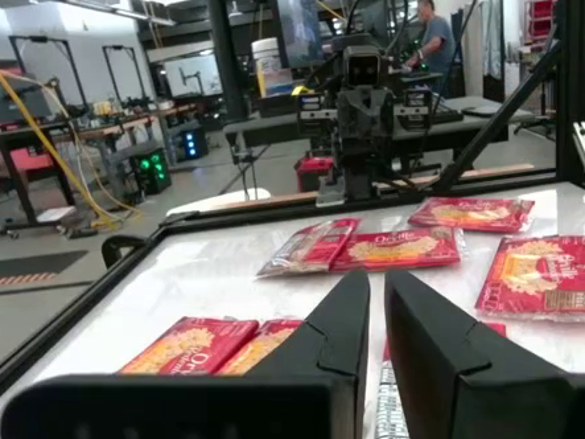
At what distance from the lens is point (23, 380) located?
1.507 ft

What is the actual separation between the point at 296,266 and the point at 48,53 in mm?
5433

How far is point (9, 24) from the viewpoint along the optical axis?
483.5cm

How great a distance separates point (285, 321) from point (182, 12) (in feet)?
17.94

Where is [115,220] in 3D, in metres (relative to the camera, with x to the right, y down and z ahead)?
(-1.710, 0.007, 4.364)

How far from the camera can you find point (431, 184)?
74.7 centimetres

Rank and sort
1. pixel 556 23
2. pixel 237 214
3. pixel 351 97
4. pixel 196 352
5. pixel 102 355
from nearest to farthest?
pixel 196 352 < pixel 102 355 < pixel 351 97 < pixel 556 23 < pixel 237 214

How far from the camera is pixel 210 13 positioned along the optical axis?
113.6 centimetres

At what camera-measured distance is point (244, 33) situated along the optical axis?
4.607 ft

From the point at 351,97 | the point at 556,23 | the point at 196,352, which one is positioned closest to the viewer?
the point at 196,352

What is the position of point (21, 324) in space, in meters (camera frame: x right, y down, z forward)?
(-1.560, 0.610, 2.639)

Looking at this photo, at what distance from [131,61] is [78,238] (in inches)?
93.16

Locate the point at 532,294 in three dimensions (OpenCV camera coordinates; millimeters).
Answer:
(232, 72, 389)

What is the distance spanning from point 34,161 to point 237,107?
4.39 metres

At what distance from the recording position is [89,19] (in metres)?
5.26

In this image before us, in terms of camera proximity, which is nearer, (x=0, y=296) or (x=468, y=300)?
(x=468, y=300)

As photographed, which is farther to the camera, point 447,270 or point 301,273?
point 301,273

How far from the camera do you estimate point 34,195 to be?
4995 millimetres

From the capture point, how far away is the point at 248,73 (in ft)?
4.69

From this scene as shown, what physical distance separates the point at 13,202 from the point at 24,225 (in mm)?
582

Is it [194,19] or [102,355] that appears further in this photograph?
[194,19]

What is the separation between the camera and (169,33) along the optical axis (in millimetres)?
5200

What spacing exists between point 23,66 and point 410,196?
5.25 m
